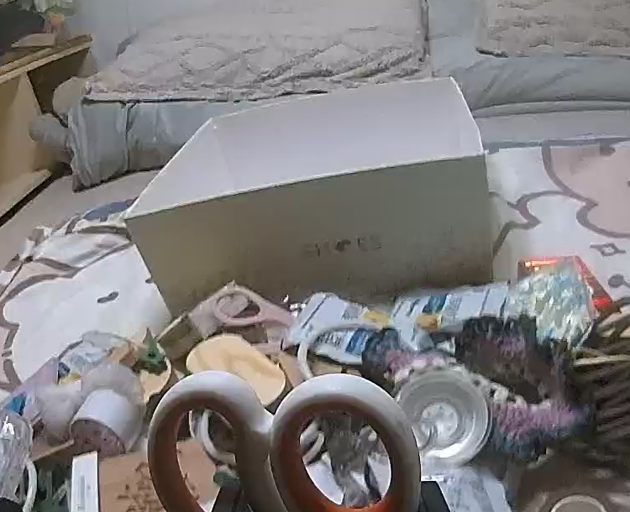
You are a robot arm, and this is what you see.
- z offset the spot at (342, 258) from the spot at (139, 392): 0.091 metres
- the spot at (165, 204) compared to the spot at (28, 83), nearer: The spot at (165, 204)
- viewer distance to the spot at (198, 298): 0.473 metres
- closer one (the spot at (63, 344), the spot at (45, 65)): The spot at (63, 344)
- range the spot at (45, 65) to the spot at (342, 258): 1.374 metres
- spatial distance the spot at (63, 344) to the spot at (165, 204): 0.176 metres
